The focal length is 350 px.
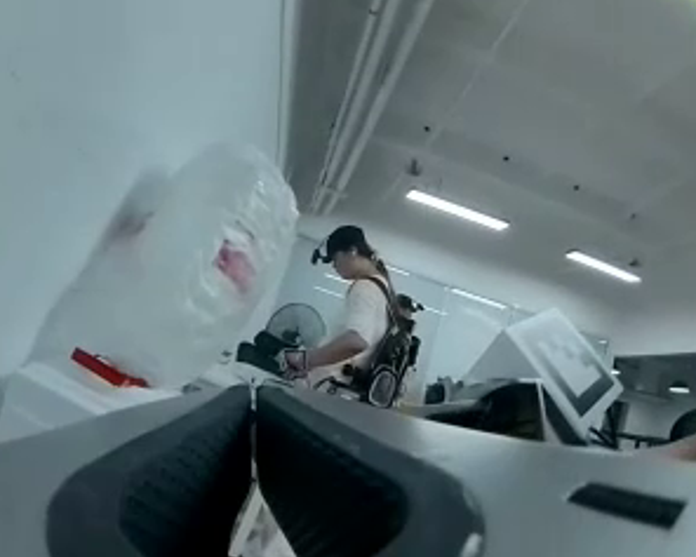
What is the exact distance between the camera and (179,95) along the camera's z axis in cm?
53.4

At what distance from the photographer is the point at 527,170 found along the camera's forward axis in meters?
3.304

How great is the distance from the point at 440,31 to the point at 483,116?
86.7 centimetres

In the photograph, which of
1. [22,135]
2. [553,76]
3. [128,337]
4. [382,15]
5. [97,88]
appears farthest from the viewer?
[553,76]

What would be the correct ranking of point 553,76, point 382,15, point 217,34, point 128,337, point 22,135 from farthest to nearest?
point 553,76 → point 382,15 → point 217,34 → point 128,337 → point 22,135

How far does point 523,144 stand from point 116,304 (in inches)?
133.94

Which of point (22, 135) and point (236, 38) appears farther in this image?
point (236, 38)

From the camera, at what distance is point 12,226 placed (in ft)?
0.862

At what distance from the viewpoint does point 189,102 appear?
587mm

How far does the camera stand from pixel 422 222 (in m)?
4.308

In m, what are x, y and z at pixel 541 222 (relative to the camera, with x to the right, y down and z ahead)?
(2.137, -0.554, 3.878)

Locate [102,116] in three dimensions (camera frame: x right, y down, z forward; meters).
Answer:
(-0.303, -0.204, 0.345)

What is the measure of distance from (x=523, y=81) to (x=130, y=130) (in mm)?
2847

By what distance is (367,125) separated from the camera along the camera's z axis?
7.349 ft

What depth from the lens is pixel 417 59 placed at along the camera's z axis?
2.425 meters

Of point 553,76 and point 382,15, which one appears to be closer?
point 382,15

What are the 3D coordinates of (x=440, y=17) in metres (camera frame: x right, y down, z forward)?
(0.719, -1.677, 2.058)

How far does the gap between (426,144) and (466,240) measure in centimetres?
149.8

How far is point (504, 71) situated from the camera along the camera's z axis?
2.370 meters

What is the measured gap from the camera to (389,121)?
3.103 meters

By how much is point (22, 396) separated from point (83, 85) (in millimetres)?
419

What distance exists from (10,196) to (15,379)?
0.270 meters

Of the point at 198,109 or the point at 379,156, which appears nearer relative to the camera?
the point at 198,109
